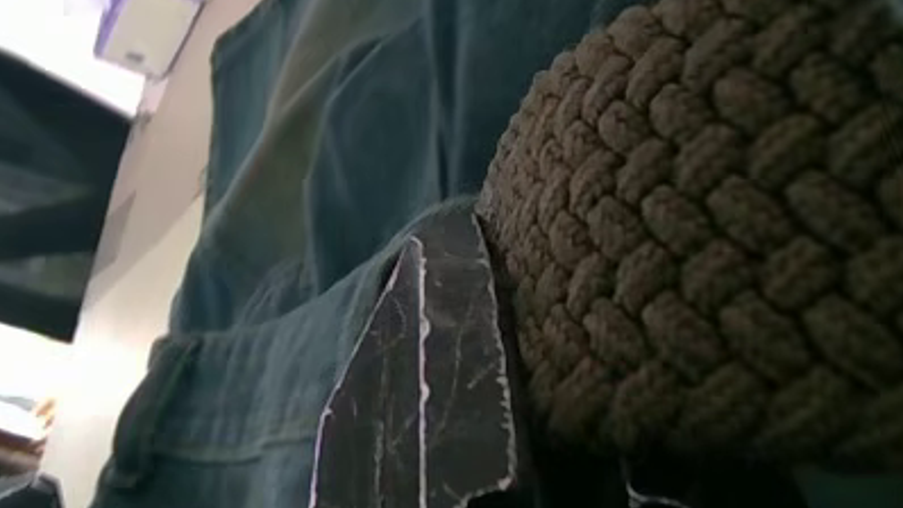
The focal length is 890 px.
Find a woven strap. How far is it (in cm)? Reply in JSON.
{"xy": [754, 246], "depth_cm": 5.7}
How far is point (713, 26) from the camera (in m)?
0.063
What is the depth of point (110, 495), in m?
0.273
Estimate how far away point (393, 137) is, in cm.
24.6
